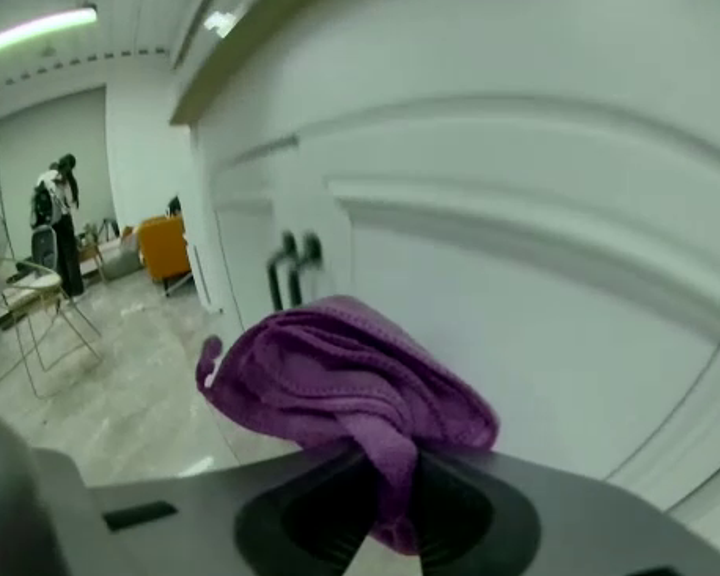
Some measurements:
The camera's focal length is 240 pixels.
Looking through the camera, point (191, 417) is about sixty-five centimetres away.
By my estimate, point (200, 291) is one hundred twenty-nine centimetres from the camera.
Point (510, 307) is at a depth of nine centimetres.
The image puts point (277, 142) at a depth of seventeen centimetres.
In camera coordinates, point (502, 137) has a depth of seven centimetres.
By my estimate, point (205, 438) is fifty-nine centimetres from the camera.
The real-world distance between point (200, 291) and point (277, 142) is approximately one hundred forty-three centimetres.
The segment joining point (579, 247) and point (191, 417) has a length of ninety-eight centimetres.
